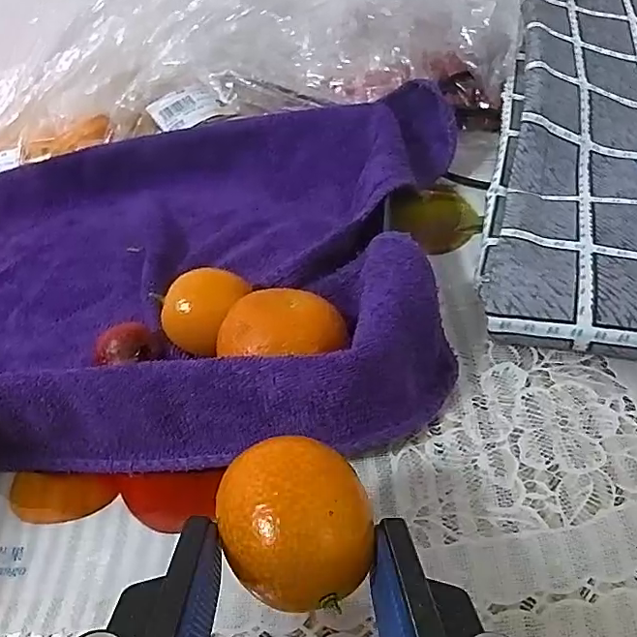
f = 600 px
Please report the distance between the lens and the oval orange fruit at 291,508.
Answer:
Estimated at 10.8 centimeters.
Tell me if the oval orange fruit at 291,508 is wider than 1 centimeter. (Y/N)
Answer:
Y
